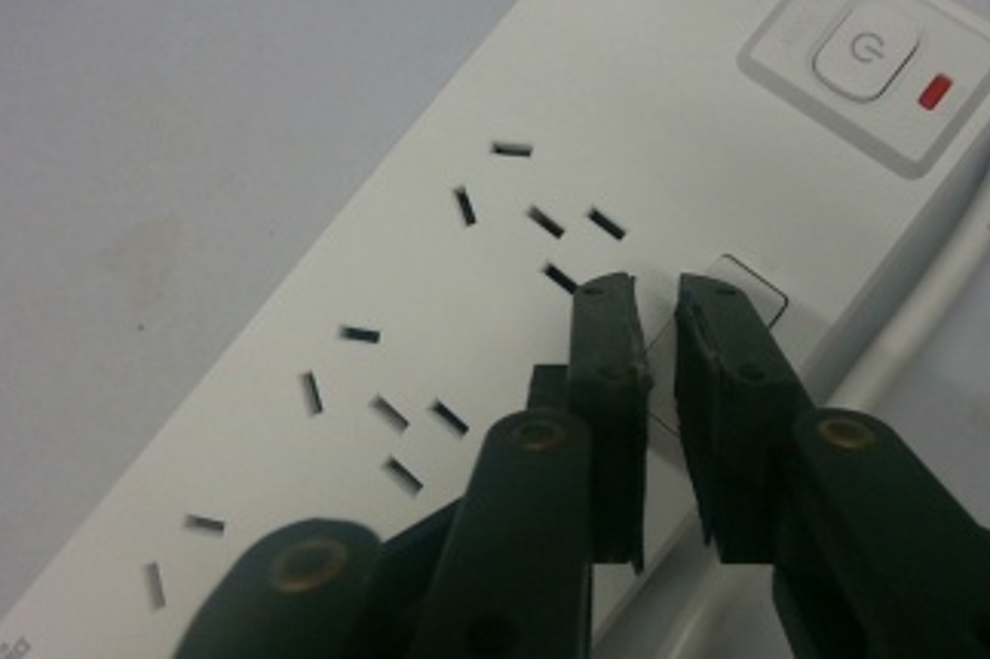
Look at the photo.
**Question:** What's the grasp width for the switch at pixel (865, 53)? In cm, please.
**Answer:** Approximately 1.7cm.

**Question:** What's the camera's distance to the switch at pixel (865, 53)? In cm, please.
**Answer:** Approximately 11.6cm.

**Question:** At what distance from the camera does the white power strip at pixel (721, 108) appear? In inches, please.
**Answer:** Approximately 4.7in.

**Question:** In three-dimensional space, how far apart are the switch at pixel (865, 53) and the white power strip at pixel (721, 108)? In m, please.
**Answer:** Approximately 0.026m.

